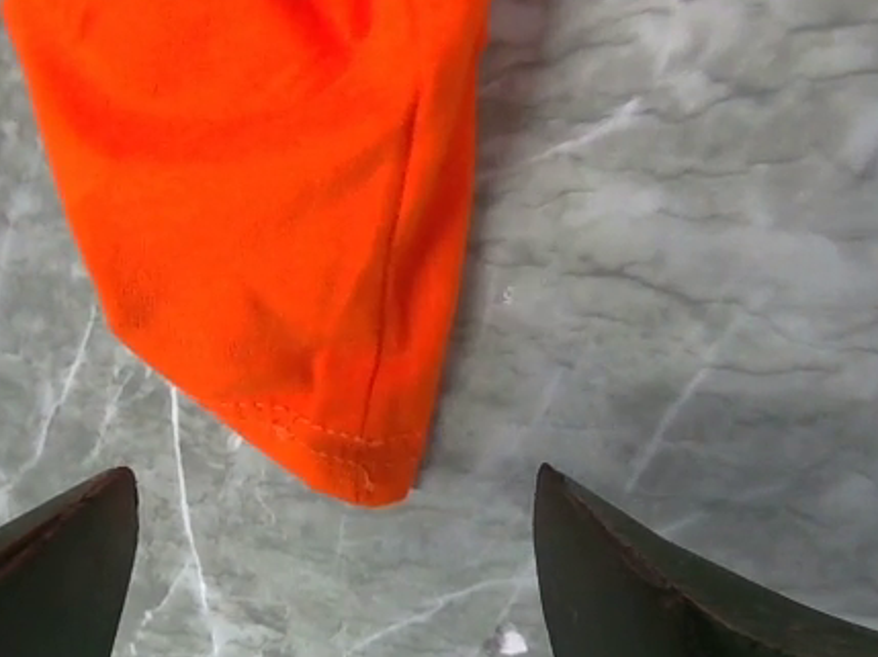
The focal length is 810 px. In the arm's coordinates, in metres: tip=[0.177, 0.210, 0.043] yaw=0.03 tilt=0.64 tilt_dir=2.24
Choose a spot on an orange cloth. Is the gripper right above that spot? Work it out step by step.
Orange cloth: at (250, 72)
Where the gripper would land: (380, 442)
Error right in the image ≈ -0.019 m
Error up in the image ≈ 0.073 m
Image right, in the arm's axes = (cos(yaw), sin(yaw)) = (cos(0.03), sin(0.03)) = (1.000, 0.030)
Image up, in the arm's axes = (-sin(yaw), cos(yaw)) = (-0.030, 1.000)
Move = error right · image right + error up · image up = -0.019 · (1.000, 0.030) + 0.073 · (-0.030, 1.000) = (-0.021, 0.072) m
New position = tip + move = (0.177, 0.210) + (-0.021, 0.072) = (0.156, 0.282) m
Length of the move = √((-0.021)² + 0.072²) = 0.075 m
Lined up (within 0.02 m)? 0.075 ≥ 0.02, so no
